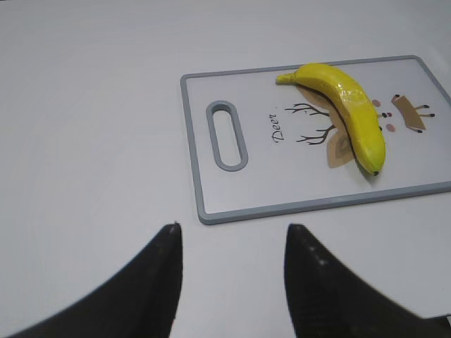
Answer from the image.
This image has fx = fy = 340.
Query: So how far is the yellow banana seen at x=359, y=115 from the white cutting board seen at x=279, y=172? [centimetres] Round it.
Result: 12 centimeters
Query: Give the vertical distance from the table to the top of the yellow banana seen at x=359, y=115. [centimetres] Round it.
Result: 4 centimeters
